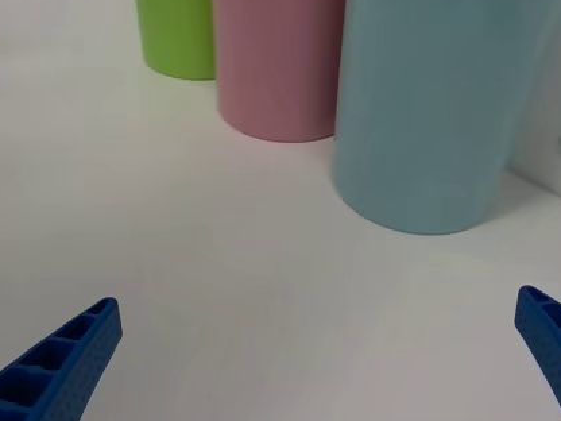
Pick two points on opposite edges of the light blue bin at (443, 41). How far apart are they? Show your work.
Physical span ≈ 14.0 cm
Opposite edges: (341, 66), (532, 78)
Span in pixels = √((532 - 341)² + (78 - 66)²) = 191 px
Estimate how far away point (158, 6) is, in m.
0.589
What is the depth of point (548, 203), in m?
0.482
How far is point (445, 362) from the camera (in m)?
0.335
